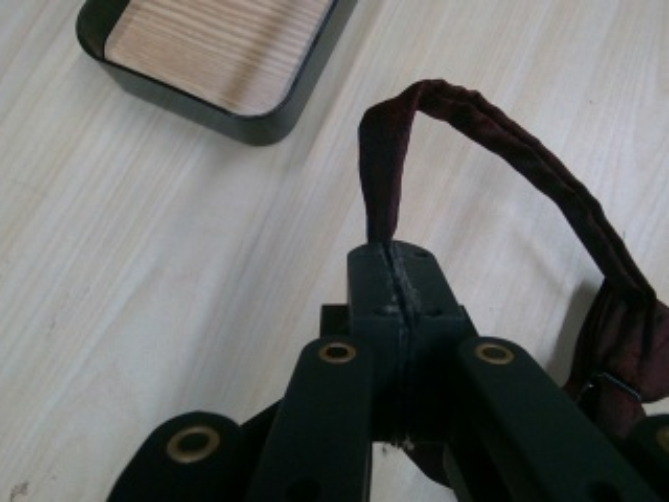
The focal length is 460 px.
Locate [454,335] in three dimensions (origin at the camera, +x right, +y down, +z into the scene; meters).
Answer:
(0.022, 0.016, 0.083)

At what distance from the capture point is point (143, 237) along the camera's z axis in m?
0.209

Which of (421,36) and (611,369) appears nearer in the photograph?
(611,369)

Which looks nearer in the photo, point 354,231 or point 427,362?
point 427,362

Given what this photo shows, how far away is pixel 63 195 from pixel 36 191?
0.042 feet

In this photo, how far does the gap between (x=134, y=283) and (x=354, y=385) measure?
6.56 inches

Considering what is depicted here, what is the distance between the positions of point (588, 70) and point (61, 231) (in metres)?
0.265

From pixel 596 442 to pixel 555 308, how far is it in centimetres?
16.4

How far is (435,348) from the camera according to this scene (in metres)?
0.083

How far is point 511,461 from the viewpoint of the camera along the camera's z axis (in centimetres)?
5.5

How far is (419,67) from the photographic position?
0.731 ft

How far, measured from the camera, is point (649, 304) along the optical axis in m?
0.191

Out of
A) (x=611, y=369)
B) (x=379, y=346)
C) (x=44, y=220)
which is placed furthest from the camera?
(x=44, y=220)

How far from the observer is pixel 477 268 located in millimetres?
206

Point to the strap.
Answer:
(490,134)

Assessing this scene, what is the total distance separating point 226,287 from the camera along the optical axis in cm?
20.5

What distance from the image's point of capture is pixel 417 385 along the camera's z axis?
83 millimetres

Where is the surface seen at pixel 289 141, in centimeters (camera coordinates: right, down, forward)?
(-2.1, -5.2, 21.6)
